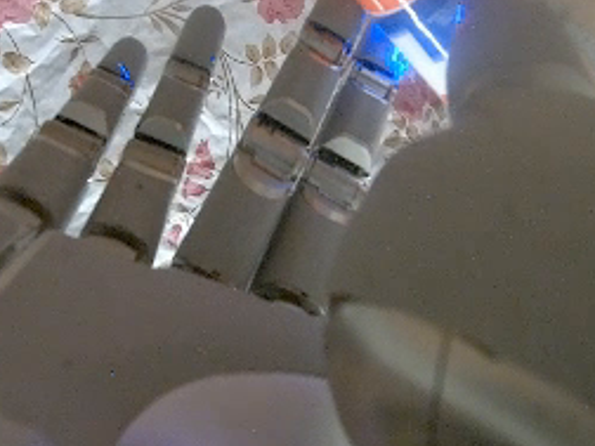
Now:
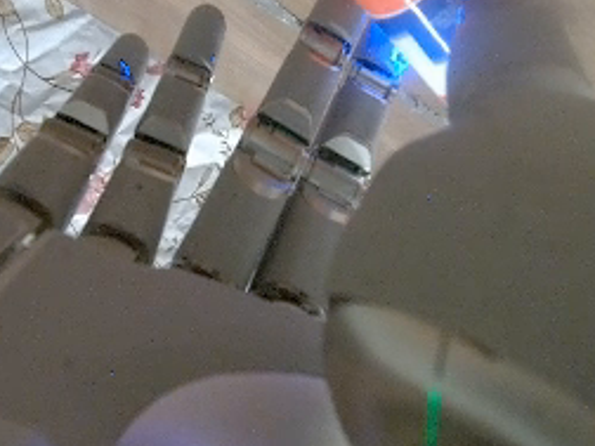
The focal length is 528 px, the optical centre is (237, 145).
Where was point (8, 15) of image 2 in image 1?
out of view
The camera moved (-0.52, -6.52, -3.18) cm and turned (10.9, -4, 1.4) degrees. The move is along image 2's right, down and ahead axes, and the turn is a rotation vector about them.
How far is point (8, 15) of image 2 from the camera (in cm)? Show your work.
In image 1: out of view, so can't triangulate
Depth by eye: about 47.5 cm
